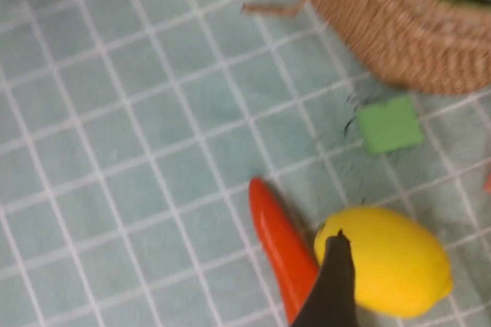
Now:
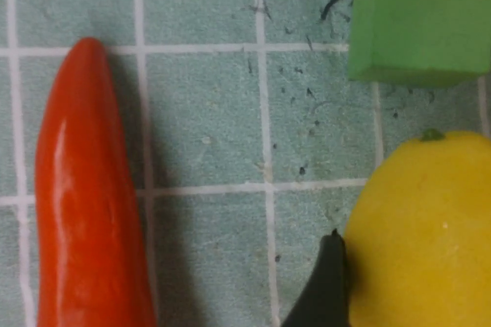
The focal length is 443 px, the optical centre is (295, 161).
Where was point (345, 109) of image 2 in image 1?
[371, 169]
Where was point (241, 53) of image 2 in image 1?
[316, 161]
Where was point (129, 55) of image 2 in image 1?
[270, 178]
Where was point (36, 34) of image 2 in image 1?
[231, 183]
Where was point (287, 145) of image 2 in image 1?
[352, 192]
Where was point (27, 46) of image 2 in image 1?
[230, 188]
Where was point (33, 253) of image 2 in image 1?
[260, 275]
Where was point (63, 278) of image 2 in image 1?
[284, 274]
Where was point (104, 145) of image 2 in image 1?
[279, 219]
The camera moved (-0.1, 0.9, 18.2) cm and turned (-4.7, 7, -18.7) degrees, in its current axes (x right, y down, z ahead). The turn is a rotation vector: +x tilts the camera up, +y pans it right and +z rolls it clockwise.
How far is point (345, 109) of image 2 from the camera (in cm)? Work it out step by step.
Match in image 1: (371, 169)
Lens distortion: small
Without the rotation = (371, 169) rotated by (4.7, -7, 18.7) degrees = (316, 148)
Shift in y = 148 - 109 = 39 px
Pixels from centre = 148 - 161 = -13 px
Depth = (focal length × move down - pixels from centre × move ahead) / shift = (443 × 0.9 - (-13) × 18.2) / 39 = (398.7 - (-236.6)) / 39 = 635.3 / 39 = 16.3 cm
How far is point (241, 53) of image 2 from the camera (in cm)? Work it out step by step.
Match in image 1: (316, 161)
Lens distortion: small
Without the rotation = (316, 161) rotated by (4.7, -7, 18.7) degrees = (268, 123)
Shift in y = 123 - 53 = 70 px
Pixels from centre = 123 - 161 = -38 px
Depth = (focal length × move down - pixels from centre × move ahead) / shift = (443 × 0.9 - (-38) × 18.2) / 70 = (398.7 - (-691.6)) / 70 = 1090.3 / 70 = 15.6 cm
